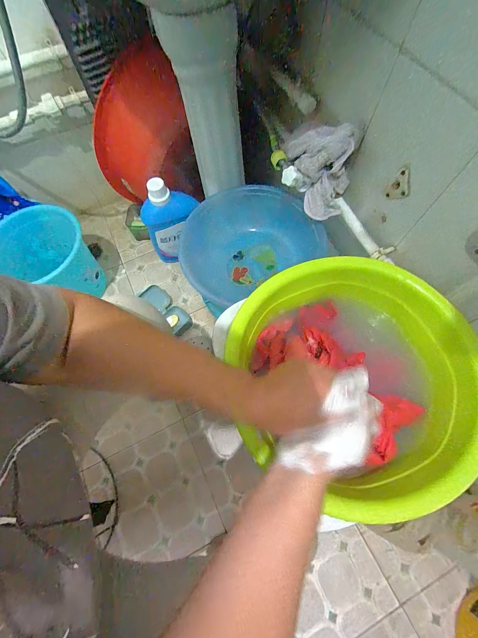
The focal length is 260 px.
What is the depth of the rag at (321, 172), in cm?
54.9
